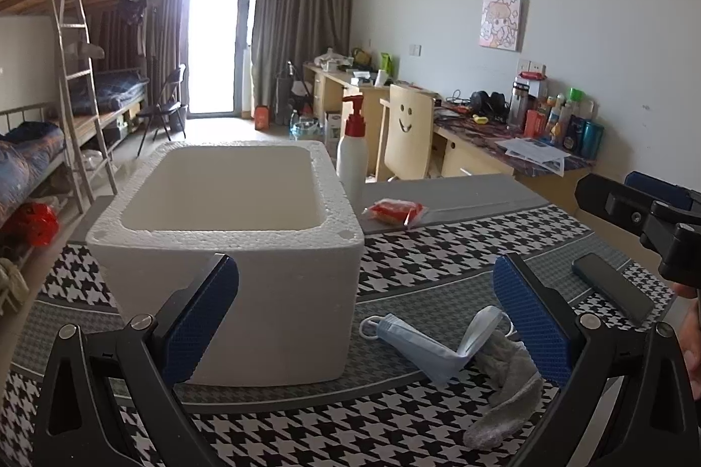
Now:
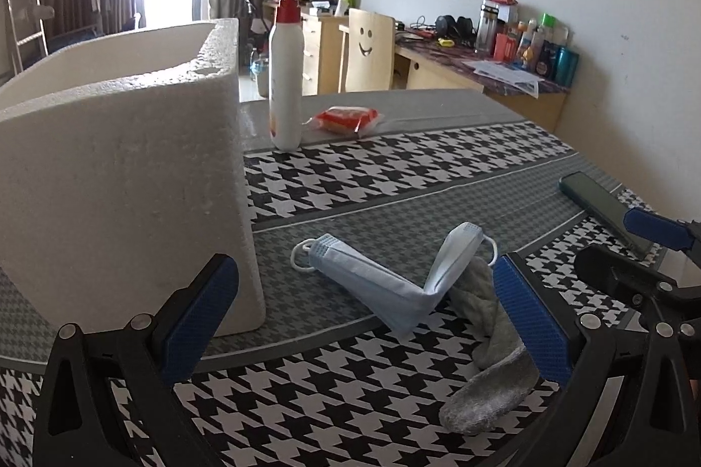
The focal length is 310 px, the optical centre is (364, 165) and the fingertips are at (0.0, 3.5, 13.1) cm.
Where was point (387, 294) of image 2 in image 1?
[433, 356]
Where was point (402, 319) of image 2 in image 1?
[441, 373]
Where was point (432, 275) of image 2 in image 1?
[463, 344]
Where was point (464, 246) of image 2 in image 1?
[488, 323]
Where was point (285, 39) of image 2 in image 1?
[353, 151]
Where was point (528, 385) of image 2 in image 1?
[526, 416]
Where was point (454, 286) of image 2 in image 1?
[479, 352]
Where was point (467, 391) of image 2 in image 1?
[483, 421]
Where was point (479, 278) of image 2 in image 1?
[497, 346]
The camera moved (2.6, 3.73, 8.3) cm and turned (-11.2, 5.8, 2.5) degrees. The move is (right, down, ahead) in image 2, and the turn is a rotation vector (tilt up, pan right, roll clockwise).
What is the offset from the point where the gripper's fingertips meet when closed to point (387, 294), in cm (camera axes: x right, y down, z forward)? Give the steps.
Match in image 1: (433, 356)
Lens distortion: too large to triangulate
Depth by eye ≈ 16.5 cm
Right of the camera ≈ 1.3 cm
Down from the camera ≈ 7.4 cm
From the fingertips = (right, down, depth) - fingertips = (1.3, 7.4, 16.5) - (0.0, 3.5, 13.1) = (1.3, 3.9, 3.4) cm
Between the fingers? no
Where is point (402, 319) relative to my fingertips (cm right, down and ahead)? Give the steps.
Match in image 1: (441, 373)
Lens distortion: too large to triangulate
Depth by eye ≈ 16.8 cm
Right of the camera ≈ 2.2 cm
Down from the camera ≈ 9.2 cm
From the fingertips = (right, down, depth) - fingertips = (2.2, 9.2, 16.8) - (0.0, 3.5, 13.1) = (2.2, 5.7, 3.7) cm
Between the fingers? no
